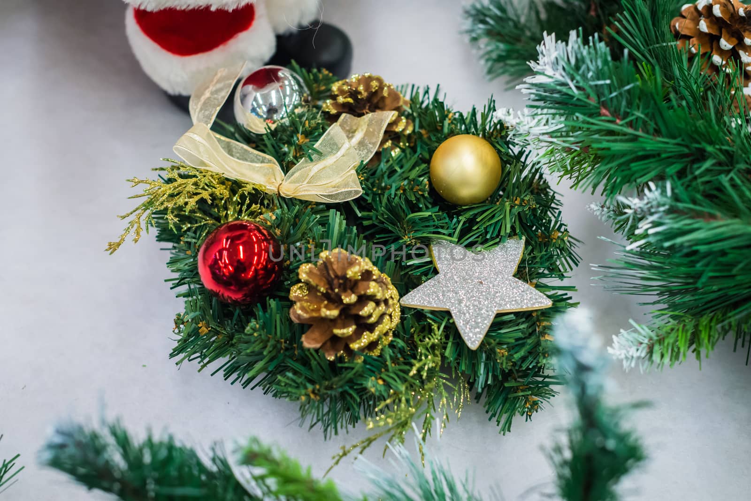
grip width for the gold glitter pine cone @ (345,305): 5 centimeters
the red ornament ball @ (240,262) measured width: 4 centimeters
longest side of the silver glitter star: 7 centimeters
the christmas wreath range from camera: 36 centimeters
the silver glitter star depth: 35 centimeters
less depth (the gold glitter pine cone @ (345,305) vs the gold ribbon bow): the gold glitter pine cone
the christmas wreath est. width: 22 centimeters
